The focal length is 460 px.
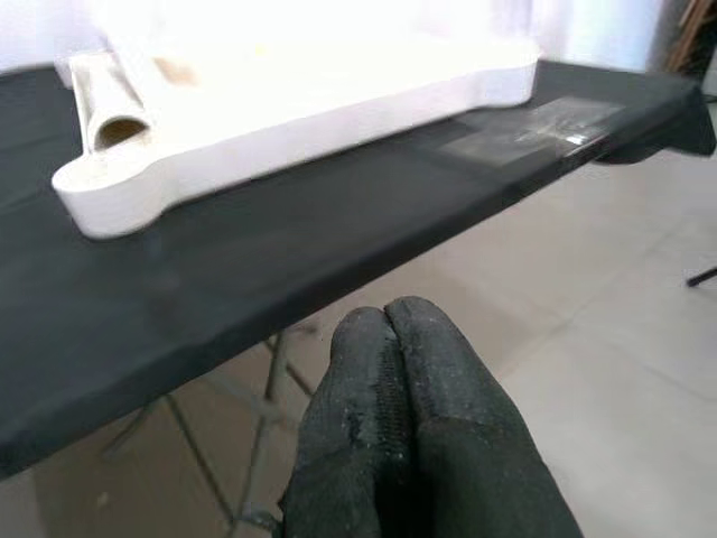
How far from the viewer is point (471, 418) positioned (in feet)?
0.199

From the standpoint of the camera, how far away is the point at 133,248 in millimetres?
261

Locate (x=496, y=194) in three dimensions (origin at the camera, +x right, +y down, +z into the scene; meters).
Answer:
(0.087, -0.050, 0.305)

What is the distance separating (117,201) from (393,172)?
17.9 cm

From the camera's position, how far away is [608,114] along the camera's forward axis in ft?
1.316

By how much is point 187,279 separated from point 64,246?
90 mm

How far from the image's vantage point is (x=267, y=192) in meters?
0.309

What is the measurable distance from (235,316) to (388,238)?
9.8 centimetres

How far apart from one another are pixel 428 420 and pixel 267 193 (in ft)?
0.872

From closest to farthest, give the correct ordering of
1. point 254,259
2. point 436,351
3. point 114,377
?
point 436,351 < point 114,377 < point 254,259

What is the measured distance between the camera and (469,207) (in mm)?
292

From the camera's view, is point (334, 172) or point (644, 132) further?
point (644, 132)

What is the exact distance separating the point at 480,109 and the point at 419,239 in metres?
0.217

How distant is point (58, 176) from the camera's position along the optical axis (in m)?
0.264

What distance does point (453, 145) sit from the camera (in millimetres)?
363

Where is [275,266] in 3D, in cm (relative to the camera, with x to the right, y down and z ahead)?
(-4.9, -0.2, 24.6)

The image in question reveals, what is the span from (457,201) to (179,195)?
7.06 inches

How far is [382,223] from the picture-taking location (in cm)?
27.7

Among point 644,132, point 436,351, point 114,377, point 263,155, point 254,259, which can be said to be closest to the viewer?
point 436,351

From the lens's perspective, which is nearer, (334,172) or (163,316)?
(163,316)

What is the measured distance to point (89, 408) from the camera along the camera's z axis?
185 millimetres

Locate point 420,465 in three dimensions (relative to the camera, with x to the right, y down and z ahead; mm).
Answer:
(7, 26, 61)

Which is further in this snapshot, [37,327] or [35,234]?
[35,234]
